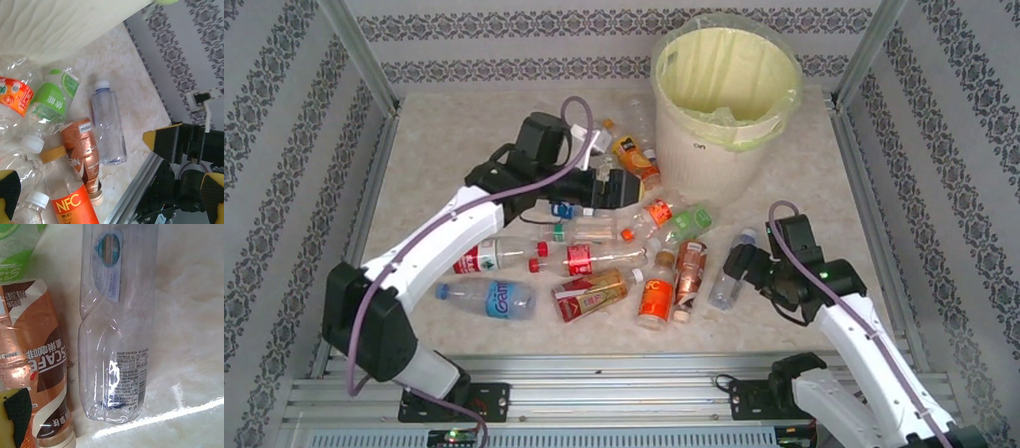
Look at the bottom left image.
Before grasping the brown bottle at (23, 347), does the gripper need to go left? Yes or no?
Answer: yes
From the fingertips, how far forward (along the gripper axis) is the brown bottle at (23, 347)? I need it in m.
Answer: about 0.073 meters
